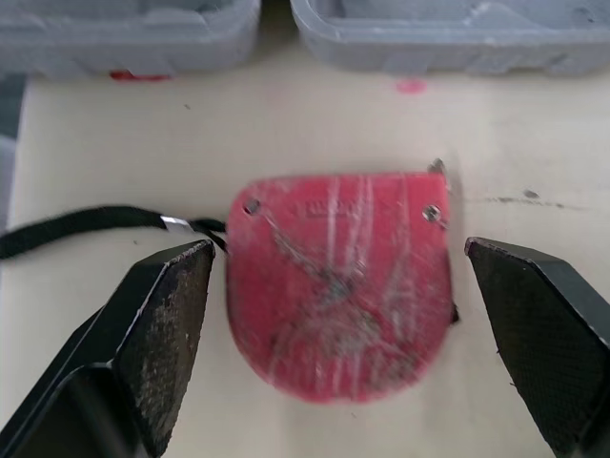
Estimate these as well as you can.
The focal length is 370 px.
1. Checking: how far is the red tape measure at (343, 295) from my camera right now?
Approx. 0.089 m.
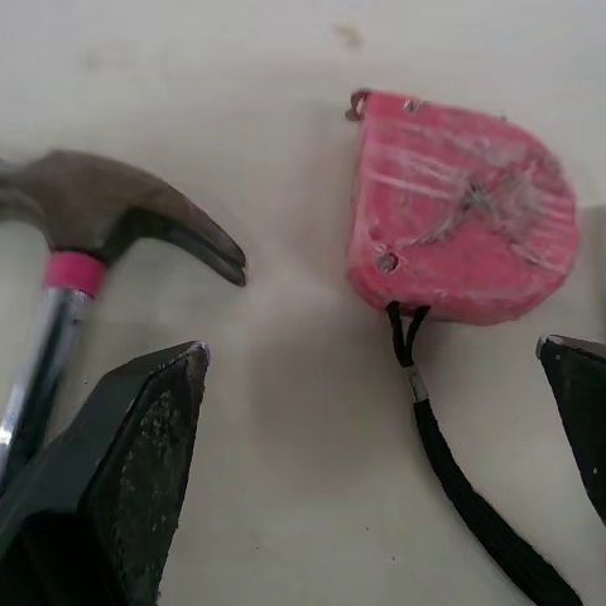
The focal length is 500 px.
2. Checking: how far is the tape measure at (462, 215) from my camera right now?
Approx. 0.121 m.
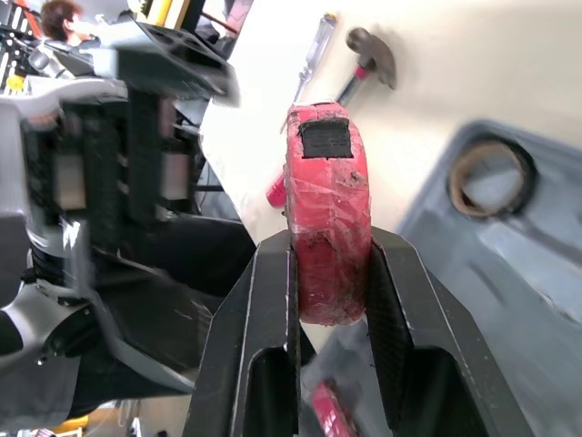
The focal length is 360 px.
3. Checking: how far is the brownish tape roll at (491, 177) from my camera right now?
Approx. 0.179 m.
